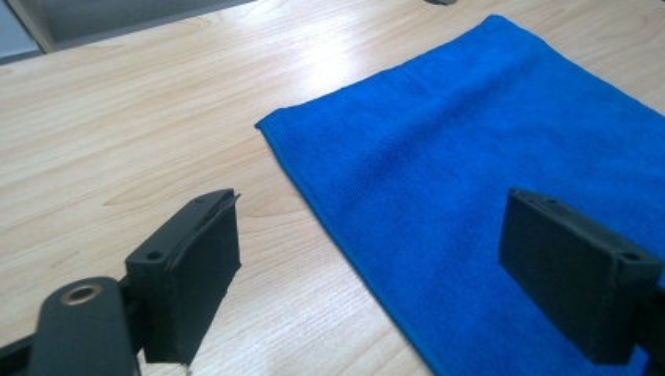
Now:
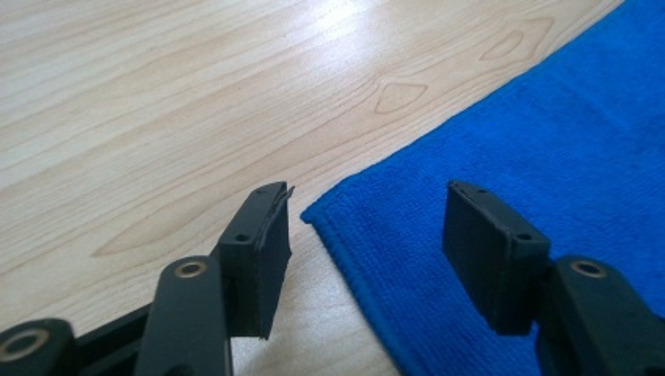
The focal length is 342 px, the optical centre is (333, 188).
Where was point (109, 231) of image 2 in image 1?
[113, 192]
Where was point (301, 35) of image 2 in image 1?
[247, 84]
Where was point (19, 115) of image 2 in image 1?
[63, 127]
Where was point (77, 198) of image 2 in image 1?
[96, 174]
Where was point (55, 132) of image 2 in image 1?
[85, 137]
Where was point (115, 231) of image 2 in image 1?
[117, 192]
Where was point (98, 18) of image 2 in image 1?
[116, 69]
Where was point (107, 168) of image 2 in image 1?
[115, 158]
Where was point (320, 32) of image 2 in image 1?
[259, 82]
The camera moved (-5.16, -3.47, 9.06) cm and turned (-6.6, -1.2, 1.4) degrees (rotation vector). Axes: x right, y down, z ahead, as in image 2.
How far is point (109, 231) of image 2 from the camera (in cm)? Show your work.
In image 1: (113, 192)
Lens distortion: small
Without the rotation = (113, 192) rotated by (6.6, 1.2, -1.4) degrees = (122, 158)
Parallax in y = 158 - 231 = -73 px
Pixels from centre = 158 - 188 = -30 px
Depth = (focal length · move down - pixels from centre · move ahead) / parallax = (342 · (-3.47) - (-30) · 9.06) / (-73) = (-1186.74 - (-271.8)) / (-73) = -914.94 / (-73) = 12.5 cm
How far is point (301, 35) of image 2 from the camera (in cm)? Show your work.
In image 1: (247, 84)
Lens distortion: small
Without the rotation = (247, 84) rotated by (6.6, 1.2, -1.4) degrees = (248, 42)
Parallax in x = 248 - 301 = -53 px
Pixels from centre = 248 - 333 = -85 px
Depth = (focal length · move right - pixels from centre · move ahead) / parallax = (342 · (-5.16) - (-85) · 9.06) / (-53) = (-1764.72 - (-770.1)) / (-53) = -994.62 / (-53) = 18.8 cm
